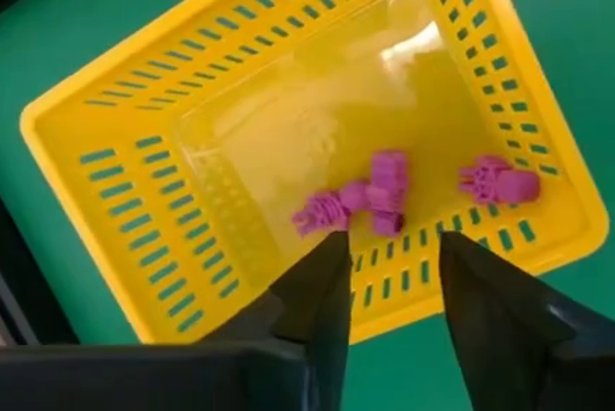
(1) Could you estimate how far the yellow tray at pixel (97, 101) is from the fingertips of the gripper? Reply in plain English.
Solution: Looks like 10.7 cm.
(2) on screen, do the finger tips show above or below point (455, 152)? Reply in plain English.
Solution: In the photo, the finger tips are below point (455, 152).
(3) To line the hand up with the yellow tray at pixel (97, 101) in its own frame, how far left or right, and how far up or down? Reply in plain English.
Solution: Shift 9.2 cm left and 2.8 cm up.
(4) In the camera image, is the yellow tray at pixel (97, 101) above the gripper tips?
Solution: Yes.
